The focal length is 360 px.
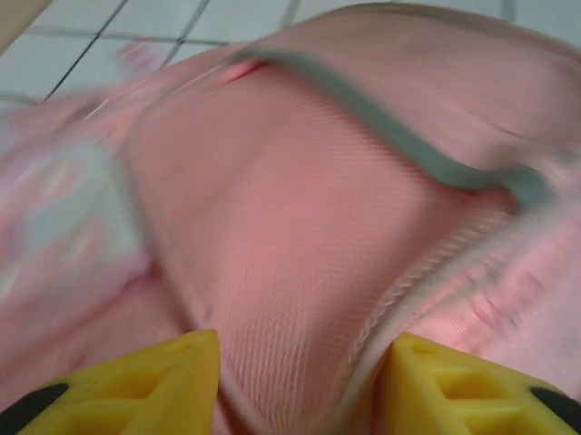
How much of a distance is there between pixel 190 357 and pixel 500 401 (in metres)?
0.059

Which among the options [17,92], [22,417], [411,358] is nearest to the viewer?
[22,417]

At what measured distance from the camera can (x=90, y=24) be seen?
1.292 feet

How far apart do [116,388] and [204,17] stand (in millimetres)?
393

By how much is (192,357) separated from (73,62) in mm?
396

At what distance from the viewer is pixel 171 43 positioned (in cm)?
35.8

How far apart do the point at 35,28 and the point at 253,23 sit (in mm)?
256

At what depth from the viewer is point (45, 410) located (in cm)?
5.7

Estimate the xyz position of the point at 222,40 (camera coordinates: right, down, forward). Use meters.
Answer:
(-0.065, -0.176, 0.349)

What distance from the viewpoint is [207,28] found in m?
0.362

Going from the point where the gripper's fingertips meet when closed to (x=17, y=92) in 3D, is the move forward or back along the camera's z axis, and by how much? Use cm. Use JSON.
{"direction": "forward", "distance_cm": 25.4}

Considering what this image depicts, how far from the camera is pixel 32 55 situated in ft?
1.236

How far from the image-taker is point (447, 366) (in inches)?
2.85

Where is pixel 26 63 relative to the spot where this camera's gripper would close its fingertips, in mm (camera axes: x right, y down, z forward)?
(-274, -197, 277)

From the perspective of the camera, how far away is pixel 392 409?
82 millimetres

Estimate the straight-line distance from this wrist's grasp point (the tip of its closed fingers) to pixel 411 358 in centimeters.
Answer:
3.1

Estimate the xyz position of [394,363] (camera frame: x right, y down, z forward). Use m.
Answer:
(0.024, 0.033, 0.081)

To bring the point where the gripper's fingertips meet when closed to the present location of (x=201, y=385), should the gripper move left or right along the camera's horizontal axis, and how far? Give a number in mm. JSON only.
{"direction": "left", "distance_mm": 21}

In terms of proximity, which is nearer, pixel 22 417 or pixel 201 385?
pixel 22 417

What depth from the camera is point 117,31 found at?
0.380 m

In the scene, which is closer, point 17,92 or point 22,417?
point 22,417

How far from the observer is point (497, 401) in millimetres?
61

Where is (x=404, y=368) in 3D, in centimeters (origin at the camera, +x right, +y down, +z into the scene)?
(2.4, 3.1, 7.5)

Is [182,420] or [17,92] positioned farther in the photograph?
[17,92]

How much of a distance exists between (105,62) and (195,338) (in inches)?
14.43

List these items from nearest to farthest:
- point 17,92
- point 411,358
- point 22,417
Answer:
point 22,417 < point 411,358 < point 17,92

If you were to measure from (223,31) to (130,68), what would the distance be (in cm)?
9.9
